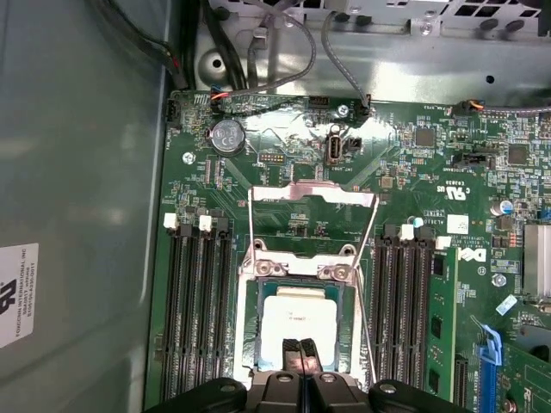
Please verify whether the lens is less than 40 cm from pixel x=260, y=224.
Yes

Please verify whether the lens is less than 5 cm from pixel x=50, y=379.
No

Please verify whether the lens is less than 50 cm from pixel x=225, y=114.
Yes

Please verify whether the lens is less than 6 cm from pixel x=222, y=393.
No

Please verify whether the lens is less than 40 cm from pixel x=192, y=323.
Yes

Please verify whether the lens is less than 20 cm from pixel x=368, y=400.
Yes

